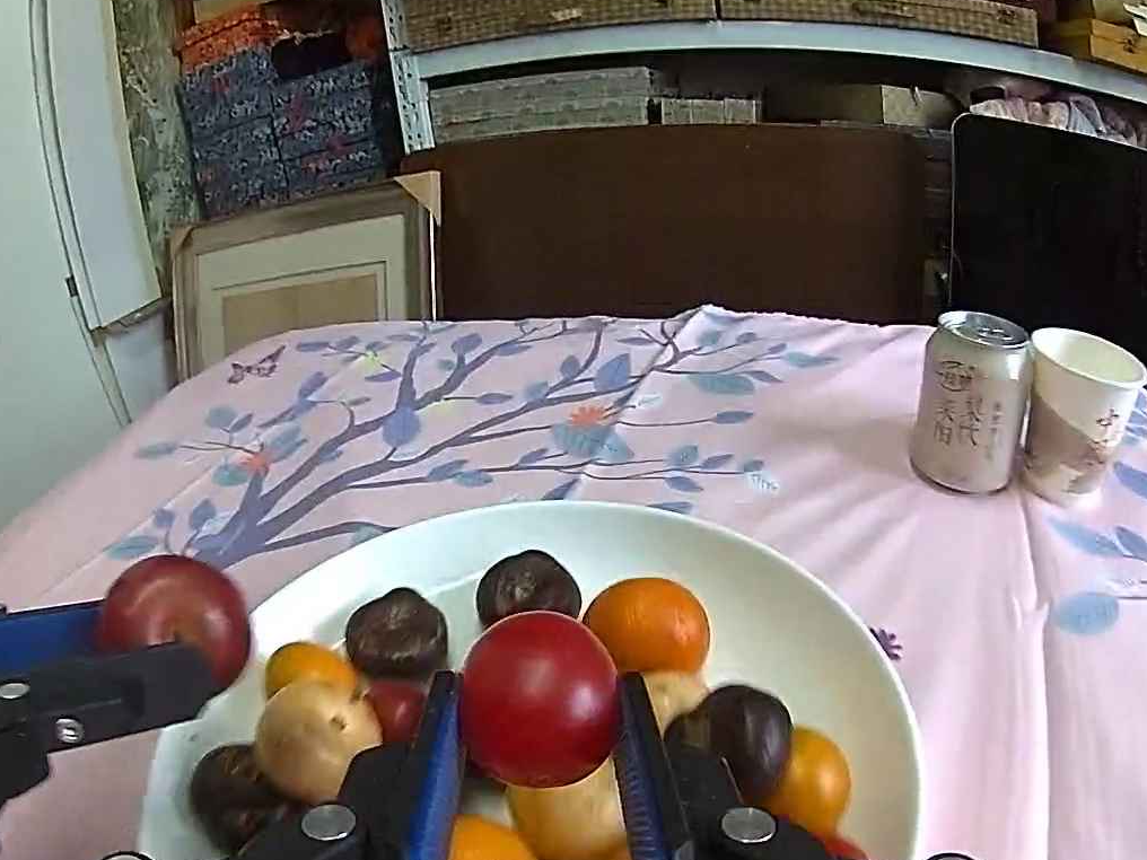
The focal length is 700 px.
Prompt: A tight bounding box around the large tomato near (539, 687) must grow to also include the paper cup. Which side edge has to be pushed outward, the right or left one?
Response: right

Prompt: In a mirrored copy of this image, which would be further right, the smaller red fruit near (395, 703) or the paper cup?
Response: the smaller red fruit

Prompt: If a second camera were placed far out along the first camera's view direction, facing back at it, which object would it see as more distant, the paper cup or the large tomato near (539, 687)?
Response: the large tomato

Prompt: Suppose the large tomato near (539, 687) were placed in the smaller red fruit near (395, 703)'s spot. Would it appear larger in the camera image than it does now?
Response: no

